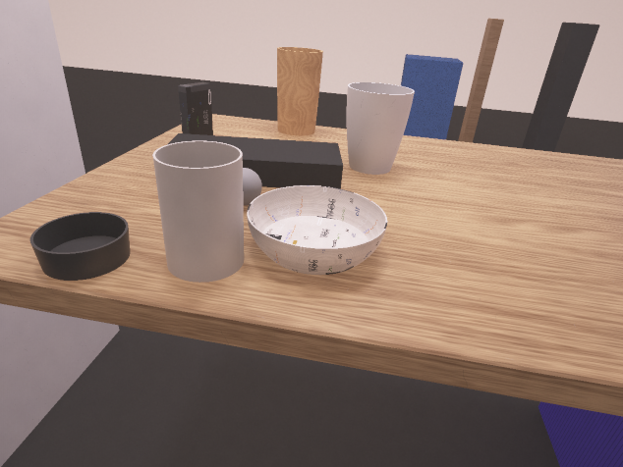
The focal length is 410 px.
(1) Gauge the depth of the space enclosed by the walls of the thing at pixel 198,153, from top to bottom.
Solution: 0.096 m
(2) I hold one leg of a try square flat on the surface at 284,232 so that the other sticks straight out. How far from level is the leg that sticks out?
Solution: 90°
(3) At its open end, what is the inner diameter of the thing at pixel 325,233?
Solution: 0.127 m
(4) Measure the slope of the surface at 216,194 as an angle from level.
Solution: 90°
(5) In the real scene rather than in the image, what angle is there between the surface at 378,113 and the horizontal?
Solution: 86°
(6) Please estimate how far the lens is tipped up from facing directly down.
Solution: 61°
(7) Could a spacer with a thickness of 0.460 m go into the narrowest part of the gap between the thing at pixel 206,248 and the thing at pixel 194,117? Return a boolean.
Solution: False
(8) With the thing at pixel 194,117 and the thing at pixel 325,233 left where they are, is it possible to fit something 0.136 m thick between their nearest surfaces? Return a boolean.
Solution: True
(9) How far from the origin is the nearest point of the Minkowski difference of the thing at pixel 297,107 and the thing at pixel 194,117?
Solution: 0.148 m
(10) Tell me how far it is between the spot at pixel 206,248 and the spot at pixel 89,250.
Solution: 0.090 m
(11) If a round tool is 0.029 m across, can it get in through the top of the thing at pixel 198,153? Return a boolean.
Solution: True
